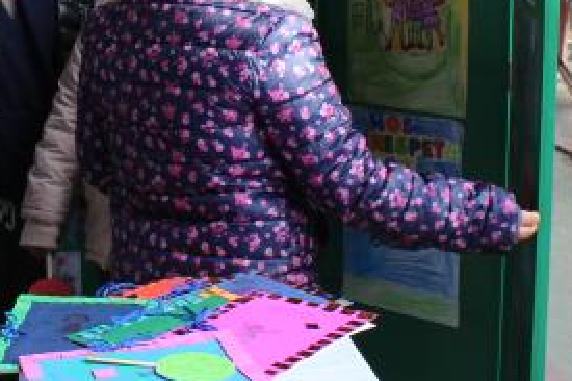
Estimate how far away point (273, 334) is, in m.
2.26
